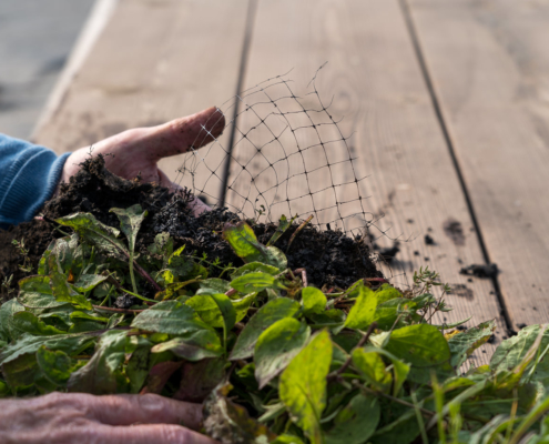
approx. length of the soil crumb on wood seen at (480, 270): 2.9 centimetres
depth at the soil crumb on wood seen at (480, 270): 56.9 centimetres
